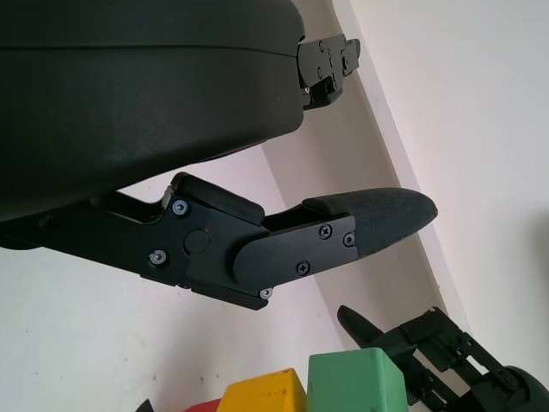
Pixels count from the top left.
Q: Which one is closer up, the surface at (x=514, y=56) or the surface at (x=404, y=286)?
A: The surface at (x=514, y=56)
Q: Which one is closer up, the surface at (x=547, y=304) or the surface at (x=438, y=15)?
A: The surface at (x=438, y=15)
Q: Estimate the distance from the camera to the surface at (x=374, y=144). Measure in inches.
A: 21.6 inches
Q: need distance the surface at (x=547, y=304) to the surface at (x=514, y=56)
Measure in inches.
A: 16.3 inches
Q: Estimate the distance that separates the surface at (x=489, y=237) and the surface at (x=438, y=15). Measure in inches.
A: 14.1 inches
